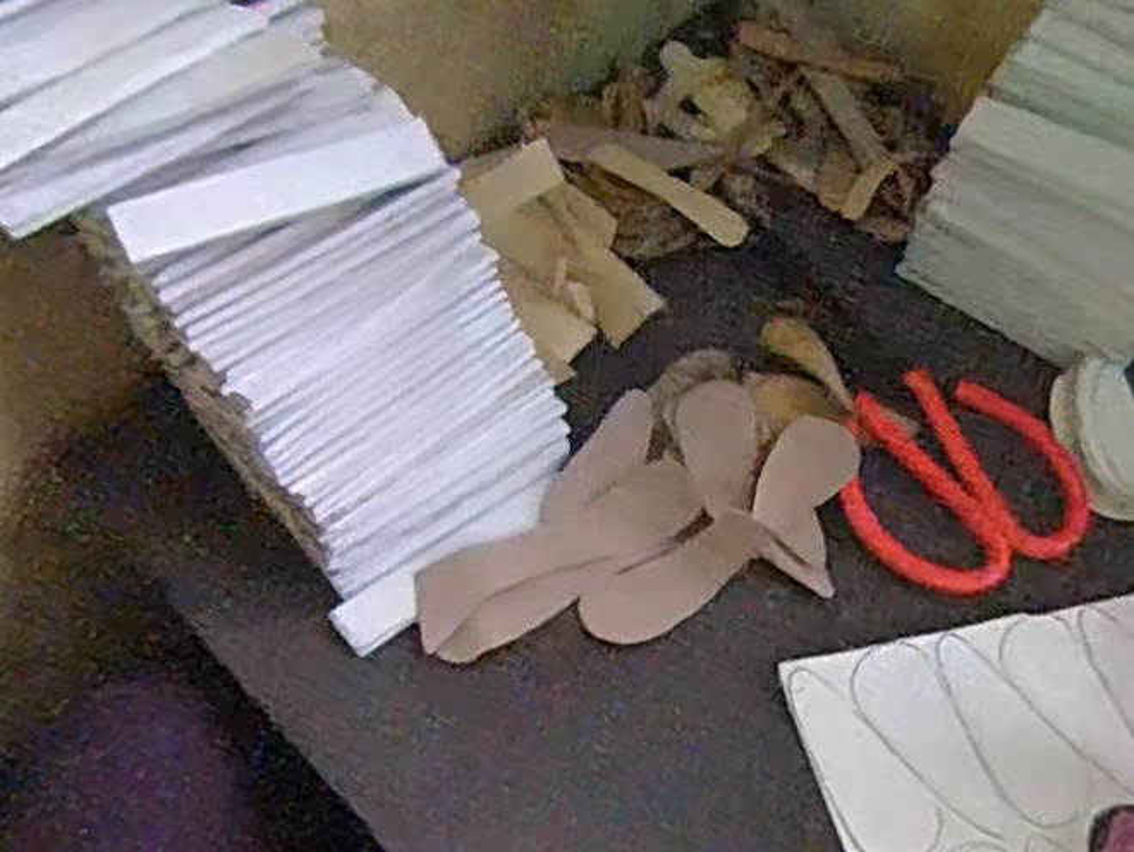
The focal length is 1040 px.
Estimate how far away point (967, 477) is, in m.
0.423
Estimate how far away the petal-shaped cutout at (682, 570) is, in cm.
39.9
